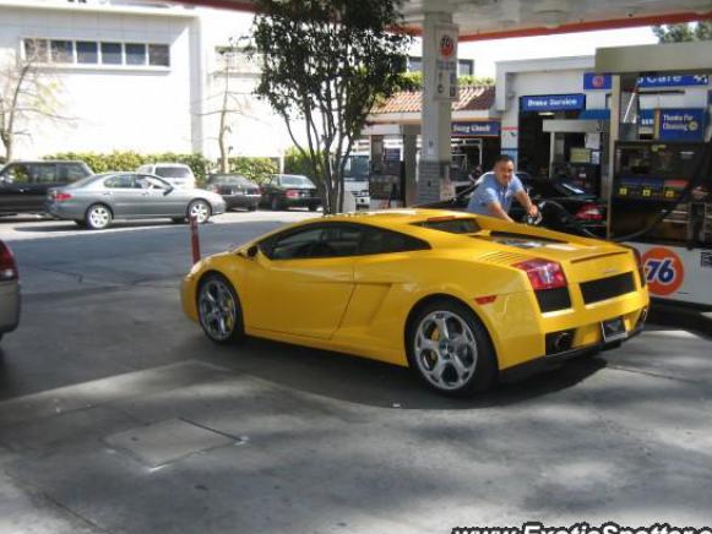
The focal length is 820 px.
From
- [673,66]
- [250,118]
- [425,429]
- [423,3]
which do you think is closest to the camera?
[425,429]

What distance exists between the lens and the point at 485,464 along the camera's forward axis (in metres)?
4.80

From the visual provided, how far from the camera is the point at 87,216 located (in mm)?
20973

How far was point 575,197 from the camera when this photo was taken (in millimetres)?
14528

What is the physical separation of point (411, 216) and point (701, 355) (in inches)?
118

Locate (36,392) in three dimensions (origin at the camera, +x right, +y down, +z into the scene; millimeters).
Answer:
(-2521, 990, 6492)

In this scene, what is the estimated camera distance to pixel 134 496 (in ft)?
14.6

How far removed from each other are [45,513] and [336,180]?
7.84 meters

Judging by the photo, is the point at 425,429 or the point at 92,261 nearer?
the point at 425,429

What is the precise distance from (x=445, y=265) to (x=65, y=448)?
2.88 metres

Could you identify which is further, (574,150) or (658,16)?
(574,150)

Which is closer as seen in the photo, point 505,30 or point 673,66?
point 673,66

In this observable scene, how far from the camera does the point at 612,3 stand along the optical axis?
14.6 metres

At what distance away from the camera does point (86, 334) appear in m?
8.51

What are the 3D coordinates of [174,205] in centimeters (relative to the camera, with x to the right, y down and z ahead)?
(-488, -167, 2214)

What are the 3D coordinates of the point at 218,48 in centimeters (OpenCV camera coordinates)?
(-641, -1021, 3840)

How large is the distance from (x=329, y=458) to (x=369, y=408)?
101 centimetres

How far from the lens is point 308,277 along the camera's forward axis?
6965 mm

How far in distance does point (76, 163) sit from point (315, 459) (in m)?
21.6

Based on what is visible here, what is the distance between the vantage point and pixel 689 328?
28.0 ft

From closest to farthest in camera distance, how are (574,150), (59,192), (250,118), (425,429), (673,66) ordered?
(425,429) → (673,66) → (59,192) → (574,150) → (250,118)

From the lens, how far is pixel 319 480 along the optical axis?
462cm

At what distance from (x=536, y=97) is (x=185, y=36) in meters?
18.5
